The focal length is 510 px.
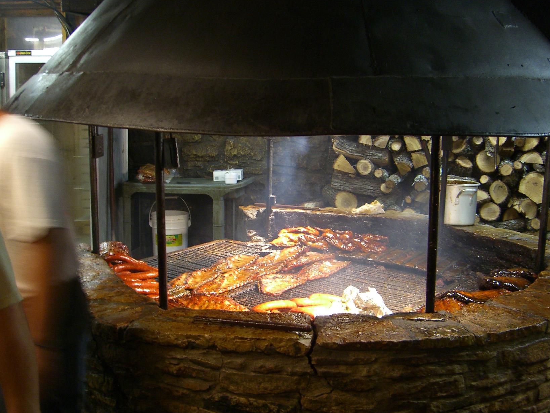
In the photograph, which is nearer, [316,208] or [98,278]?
[98,278]

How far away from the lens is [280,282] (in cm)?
396

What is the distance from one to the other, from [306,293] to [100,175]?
335 cm

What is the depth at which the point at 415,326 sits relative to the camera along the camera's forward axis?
237cm

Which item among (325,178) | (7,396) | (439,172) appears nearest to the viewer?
(7,396)

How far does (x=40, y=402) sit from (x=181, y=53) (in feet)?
5.86

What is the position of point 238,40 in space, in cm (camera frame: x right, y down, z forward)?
(-13, -57, 175)

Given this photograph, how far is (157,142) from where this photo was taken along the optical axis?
2423mm

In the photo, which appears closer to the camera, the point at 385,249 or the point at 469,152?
the point at 385,249

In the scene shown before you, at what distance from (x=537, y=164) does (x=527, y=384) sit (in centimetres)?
434

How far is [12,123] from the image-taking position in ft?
7.60

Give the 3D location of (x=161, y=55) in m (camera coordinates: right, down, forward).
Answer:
(-0.40, -0.53, 1.79)

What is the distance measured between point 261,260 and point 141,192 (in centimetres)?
307

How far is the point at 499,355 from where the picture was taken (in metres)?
2.37

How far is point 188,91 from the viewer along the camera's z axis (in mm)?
1674

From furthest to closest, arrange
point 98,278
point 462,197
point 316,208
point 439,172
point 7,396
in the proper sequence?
point 316,208 > point 462,197 > point 98,278 > point 439,172 > point 7,396

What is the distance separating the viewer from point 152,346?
7.84 feet

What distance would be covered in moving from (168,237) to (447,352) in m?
4.84

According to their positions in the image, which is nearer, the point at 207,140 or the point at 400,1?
the point at 400,1

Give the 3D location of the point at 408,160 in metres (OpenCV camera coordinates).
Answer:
(1.72, -0.59, 6.62)

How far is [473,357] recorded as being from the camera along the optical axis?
232 cm

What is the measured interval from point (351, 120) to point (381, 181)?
17.7ft

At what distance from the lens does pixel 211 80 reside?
169 cm
